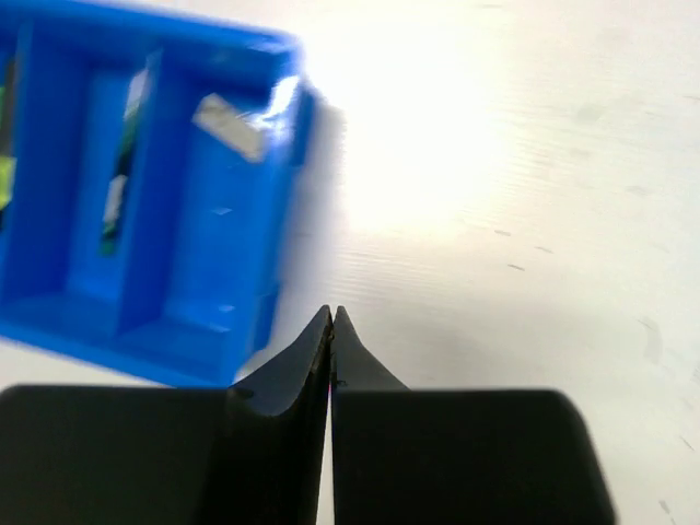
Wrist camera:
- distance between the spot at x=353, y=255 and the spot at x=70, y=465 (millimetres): 278
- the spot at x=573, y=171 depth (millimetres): 282
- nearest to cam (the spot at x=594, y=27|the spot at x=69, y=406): spot at x=69, y=406
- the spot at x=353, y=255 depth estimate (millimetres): 306
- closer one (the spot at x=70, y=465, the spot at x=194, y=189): spot at x=70, y=465
